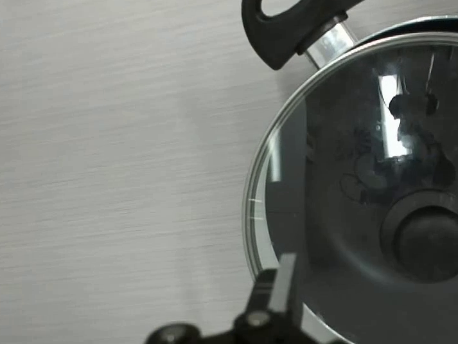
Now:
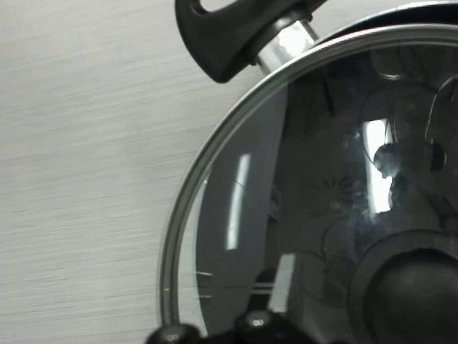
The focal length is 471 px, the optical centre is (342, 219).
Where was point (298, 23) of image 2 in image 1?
[338, 25]
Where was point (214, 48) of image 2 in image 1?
[274, 47]
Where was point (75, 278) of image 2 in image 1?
[145, 208]
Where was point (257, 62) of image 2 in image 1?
[305, 54]
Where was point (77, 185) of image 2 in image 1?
[140, 132]
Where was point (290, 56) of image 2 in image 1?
[332, 55]
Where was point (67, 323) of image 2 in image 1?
[142, 242]
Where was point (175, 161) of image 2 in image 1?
[223, 113]
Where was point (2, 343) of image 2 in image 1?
[90, 258]
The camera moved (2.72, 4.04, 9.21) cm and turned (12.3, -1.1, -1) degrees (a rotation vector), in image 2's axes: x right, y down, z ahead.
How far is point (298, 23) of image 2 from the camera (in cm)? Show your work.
In image 1: (338, 25)
Lens distortion: small
Corrected for the turn = (338, 25) rotated by (-12.3, 1.1, 1) degrees = (349, 135)
Shift in y = 135 − 23 = 112 px
Pixels from centre = 135 − 219 = -84 px
Depth = (focal length × move down − pixels from centre × move ahead) ÷ shift = (471 × 4.04 − (-84) × 9.21) ÷ 112 = (1902.84 − (-773.64)) ÷ 112 = 2676.48 ÷ 112 = 23.9 cm
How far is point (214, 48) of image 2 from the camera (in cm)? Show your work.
In image 1: (274, 47)
Lens distortion: small
Corrected for the turn = (274, 47) rotated by (-12.3, 1.1, 1) degrees = (289, 154)
Shift in y = 154 − 48 = 106 px
Pixels from centre = 154 − 219 = -65 px
Depth = (focal length × move down − pixels from centre × move ahead) ÷ shift = (471 × 4.04 − (-65) × 9.21) ÷ 106 = (1902.84 − (-598.65)) ÷ 106 = 2501.49 ÷ 106 = 23.6 cm
